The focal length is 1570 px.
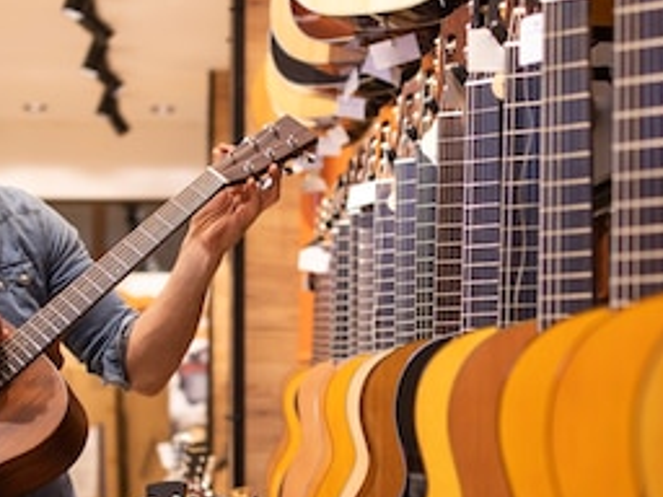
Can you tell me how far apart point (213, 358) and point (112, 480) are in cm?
443

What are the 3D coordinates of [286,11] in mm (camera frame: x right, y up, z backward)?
(-106, 552, -3705)

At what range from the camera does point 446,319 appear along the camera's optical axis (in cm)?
231

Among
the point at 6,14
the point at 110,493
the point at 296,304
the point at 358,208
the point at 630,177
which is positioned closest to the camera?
the point at 630,177

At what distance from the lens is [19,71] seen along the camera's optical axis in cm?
1248

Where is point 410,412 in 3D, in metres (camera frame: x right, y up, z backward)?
(0.10, -0.21, -1.97)

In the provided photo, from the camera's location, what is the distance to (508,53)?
6.77ft

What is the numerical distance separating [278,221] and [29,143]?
342 inches

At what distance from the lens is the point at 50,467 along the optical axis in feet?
8.17

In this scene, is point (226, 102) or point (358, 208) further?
point (226, 102)

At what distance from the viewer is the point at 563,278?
5.23ft

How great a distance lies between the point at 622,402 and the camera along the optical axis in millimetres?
1232

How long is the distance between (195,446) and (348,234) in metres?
3.14

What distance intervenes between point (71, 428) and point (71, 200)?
12.3m

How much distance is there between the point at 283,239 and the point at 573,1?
446 cm

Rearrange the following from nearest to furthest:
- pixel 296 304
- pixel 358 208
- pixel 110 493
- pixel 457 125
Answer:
pixel 457 125
pixel 358 208
pixel 296 304
pixel 110 493

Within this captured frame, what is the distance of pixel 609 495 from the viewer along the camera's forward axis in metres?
1.20

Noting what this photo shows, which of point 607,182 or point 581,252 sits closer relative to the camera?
point 581,252

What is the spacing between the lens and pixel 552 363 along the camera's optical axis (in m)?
1.39

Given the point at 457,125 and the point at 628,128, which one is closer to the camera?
the point at 628,128

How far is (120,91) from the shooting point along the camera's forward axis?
13.2m

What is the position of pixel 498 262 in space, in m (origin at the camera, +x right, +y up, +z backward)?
(0.22, -0.02, -2.09)

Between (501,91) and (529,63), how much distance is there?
12cm
